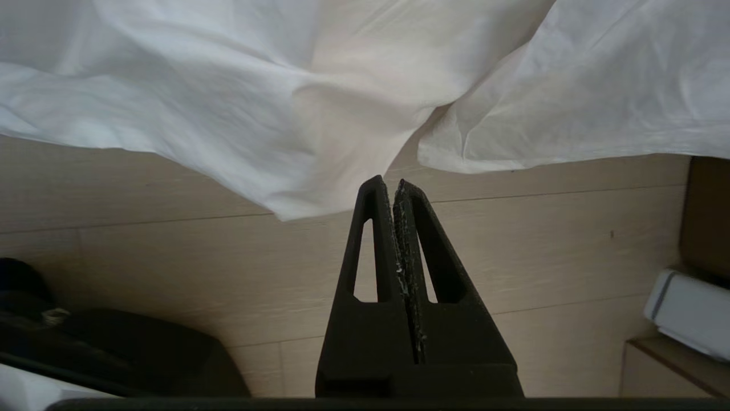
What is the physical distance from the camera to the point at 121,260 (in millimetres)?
490

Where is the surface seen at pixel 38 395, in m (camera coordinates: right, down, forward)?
(-0.253, 0.144, 0.280)

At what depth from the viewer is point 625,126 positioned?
0.21 meters

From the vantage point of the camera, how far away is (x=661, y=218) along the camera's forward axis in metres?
0.66

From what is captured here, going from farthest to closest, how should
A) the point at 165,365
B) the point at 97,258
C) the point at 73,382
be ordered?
the point at 97,258, the point at 165,365, the point at 73,382

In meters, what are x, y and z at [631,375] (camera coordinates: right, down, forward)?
(0.528, 0.336, 0.726)

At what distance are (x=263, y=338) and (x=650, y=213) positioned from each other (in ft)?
2.31

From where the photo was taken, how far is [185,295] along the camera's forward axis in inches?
20.52

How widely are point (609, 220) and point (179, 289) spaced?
712 mm

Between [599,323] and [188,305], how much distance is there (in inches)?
28.93

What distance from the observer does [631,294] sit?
2.298ft

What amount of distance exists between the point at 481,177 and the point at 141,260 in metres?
0.51

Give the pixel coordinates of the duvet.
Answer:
(285, 143)

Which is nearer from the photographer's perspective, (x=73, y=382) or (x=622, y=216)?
(x=73, y=382)

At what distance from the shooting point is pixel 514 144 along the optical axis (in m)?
0.30

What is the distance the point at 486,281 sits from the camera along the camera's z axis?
25.09 inches

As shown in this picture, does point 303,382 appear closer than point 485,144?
No

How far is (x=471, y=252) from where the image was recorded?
61.7 centimetres
